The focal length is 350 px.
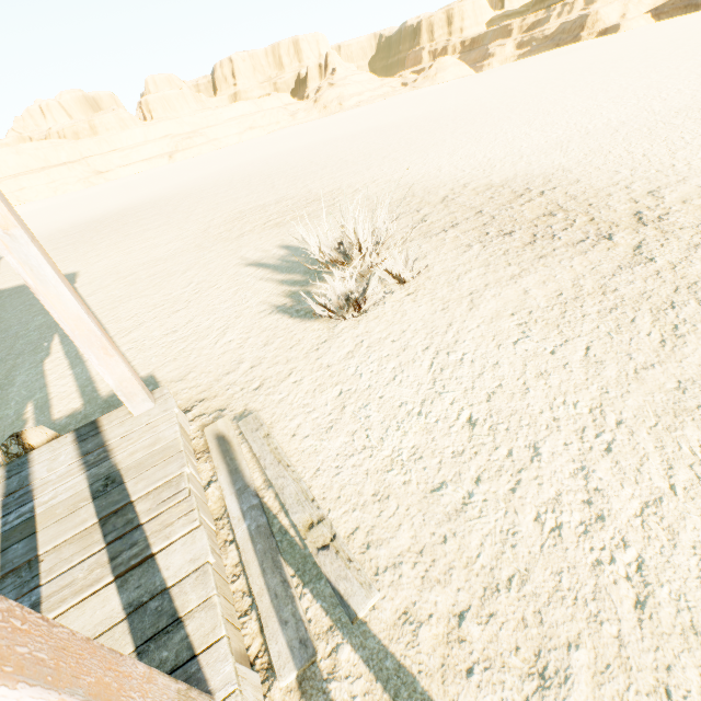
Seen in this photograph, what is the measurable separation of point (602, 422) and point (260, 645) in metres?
2.50

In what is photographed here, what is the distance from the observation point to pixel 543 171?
24.5 feet

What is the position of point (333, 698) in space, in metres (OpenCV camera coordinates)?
(-0.08, 1.59, 1.60)

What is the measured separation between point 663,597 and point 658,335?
2.14 m

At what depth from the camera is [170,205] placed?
1823 cm

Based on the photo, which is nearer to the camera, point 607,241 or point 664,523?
point 664,523

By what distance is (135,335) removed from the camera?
551 cm

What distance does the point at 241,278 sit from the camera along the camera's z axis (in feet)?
21.3

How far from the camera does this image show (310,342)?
13.5ft

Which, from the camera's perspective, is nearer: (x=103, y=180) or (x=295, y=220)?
(x=295, y=220)

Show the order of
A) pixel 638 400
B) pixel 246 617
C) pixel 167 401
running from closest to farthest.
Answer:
pixel 246 617 < pixel 638 400 < pixel 167 401

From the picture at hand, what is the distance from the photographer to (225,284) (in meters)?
6.46

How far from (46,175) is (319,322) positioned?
88632 mm

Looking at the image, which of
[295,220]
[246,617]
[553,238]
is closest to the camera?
[246,617]

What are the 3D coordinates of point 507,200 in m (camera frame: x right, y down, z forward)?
(2.91, -2.77, 6.50)

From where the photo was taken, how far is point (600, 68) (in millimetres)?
23406

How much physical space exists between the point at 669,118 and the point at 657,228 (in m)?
7.07

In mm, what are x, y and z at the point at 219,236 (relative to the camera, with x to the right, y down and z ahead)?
(-3650, -3192, 9773)

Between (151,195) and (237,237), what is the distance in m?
22.0

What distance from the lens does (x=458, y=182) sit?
8.40 metres

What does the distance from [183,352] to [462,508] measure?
13.0 feet

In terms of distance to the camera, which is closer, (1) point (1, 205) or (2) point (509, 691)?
(2) point (509, 691)

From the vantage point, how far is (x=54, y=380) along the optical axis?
4.90 metres
